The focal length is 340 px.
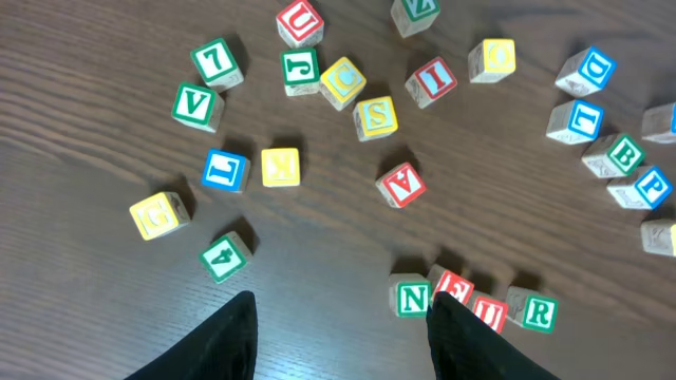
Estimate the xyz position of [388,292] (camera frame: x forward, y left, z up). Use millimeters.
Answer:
(320, -45, -96)

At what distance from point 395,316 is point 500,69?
24.4 centimetres

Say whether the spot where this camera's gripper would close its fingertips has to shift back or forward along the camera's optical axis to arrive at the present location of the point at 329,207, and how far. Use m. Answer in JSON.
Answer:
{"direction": "forward", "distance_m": 0.221}

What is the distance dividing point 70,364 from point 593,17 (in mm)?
592

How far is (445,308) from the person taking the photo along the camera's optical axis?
83mm

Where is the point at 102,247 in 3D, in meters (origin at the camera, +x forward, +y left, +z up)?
(0.297, 0.208, -0.050)

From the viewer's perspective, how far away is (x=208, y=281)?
0.30 metres

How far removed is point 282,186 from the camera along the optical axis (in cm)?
29.1

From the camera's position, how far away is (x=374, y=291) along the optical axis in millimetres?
319

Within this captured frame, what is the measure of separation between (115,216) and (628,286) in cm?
49.6

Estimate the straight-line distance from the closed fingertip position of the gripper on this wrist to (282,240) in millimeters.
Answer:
223

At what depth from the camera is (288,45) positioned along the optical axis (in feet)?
1.04

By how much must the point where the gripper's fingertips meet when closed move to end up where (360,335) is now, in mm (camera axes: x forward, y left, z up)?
(222, -20, -100)

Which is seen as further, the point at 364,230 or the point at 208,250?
the point at 364,230

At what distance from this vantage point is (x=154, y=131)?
303 mm

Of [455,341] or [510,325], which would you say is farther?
[510,325]

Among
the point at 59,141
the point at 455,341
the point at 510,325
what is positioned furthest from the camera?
the point at 510,325

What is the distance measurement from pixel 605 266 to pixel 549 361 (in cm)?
11.0

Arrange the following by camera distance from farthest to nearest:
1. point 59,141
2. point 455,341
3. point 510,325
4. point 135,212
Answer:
1. point 510,325
2. point 59,141
3. point 135,212
4. point 455,341

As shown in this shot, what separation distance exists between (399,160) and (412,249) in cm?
8.4

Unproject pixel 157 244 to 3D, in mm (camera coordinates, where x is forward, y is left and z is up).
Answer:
(302, 161, -48)

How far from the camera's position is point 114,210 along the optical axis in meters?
0.30

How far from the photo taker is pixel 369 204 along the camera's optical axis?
12.60 inches

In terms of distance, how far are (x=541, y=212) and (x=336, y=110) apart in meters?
0.22

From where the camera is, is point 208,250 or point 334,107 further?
point 334,107

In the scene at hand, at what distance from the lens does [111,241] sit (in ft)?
0.98

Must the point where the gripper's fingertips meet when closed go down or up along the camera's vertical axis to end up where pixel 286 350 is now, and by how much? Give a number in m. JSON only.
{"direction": "down", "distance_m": 0.112}
